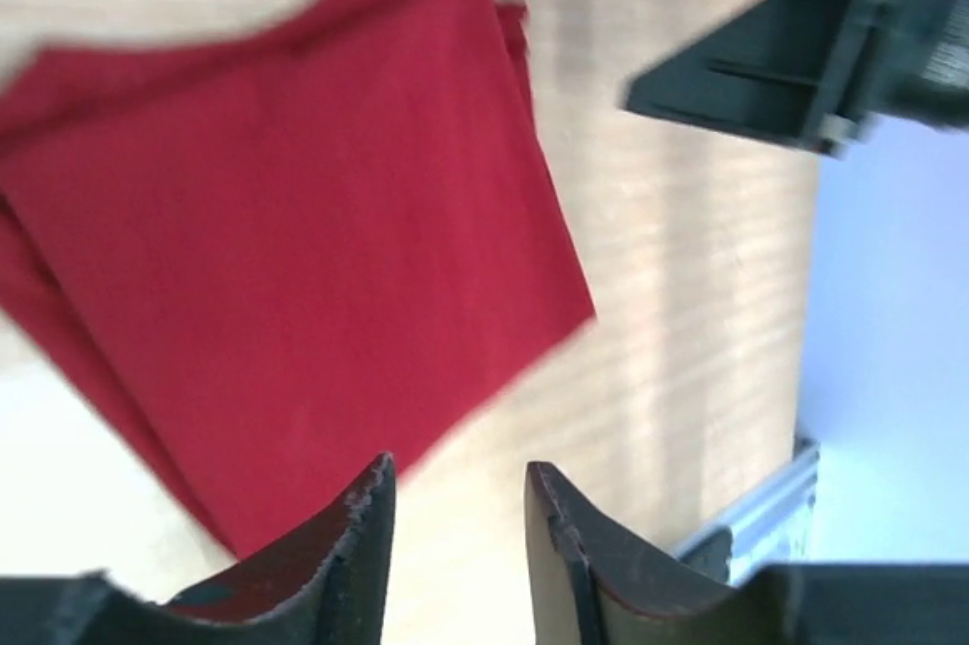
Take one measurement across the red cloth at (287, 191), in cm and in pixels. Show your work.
Physical span: about 22.8 cm
Edge pixels: (170, 48), (467, 410)
Span in the image = sqrt((467 - 170)^2 + (410 - 48)^2) = 468 px
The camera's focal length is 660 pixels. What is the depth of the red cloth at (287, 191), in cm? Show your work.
Depth = focal length * physical span / span in the image = 660 * 22.8 / 468 = 32.2 cm
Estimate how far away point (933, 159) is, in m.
0.606
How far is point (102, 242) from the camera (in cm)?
24.9
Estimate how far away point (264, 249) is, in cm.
28.8
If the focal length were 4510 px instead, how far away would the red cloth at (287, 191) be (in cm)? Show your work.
Depth = focal length * physical span / span in the image = 4510 * 22.8 / 468 = 219.7 cm
